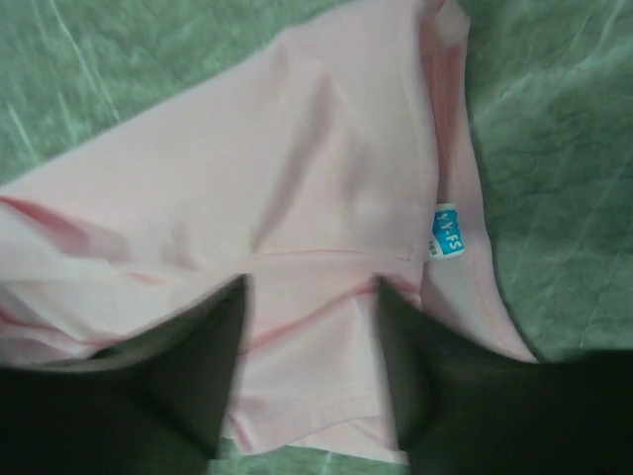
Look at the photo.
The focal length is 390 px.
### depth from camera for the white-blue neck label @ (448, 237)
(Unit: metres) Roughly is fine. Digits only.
0.17

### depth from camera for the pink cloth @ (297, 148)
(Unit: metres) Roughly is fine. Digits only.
0.19

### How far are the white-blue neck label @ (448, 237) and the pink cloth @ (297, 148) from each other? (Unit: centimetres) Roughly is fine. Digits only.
8

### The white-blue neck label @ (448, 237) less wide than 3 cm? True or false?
True.

